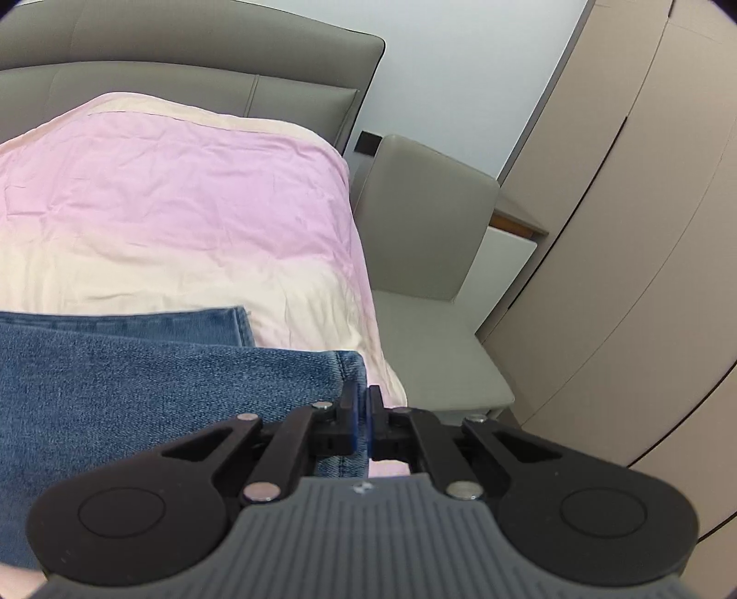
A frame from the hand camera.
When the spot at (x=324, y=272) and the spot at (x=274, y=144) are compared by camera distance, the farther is the spot at (x=274, y=144).
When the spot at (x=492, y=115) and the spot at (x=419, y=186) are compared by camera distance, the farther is the spot at (x=492, y=115).
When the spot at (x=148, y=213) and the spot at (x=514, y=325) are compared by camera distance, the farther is the spot at (x=514, y=325).
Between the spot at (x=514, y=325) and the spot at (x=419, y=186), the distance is 842 mm.
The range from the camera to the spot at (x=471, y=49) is 965 mm.
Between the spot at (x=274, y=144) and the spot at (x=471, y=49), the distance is 890 mm.
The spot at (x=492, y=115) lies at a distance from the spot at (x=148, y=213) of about 1298 mm.
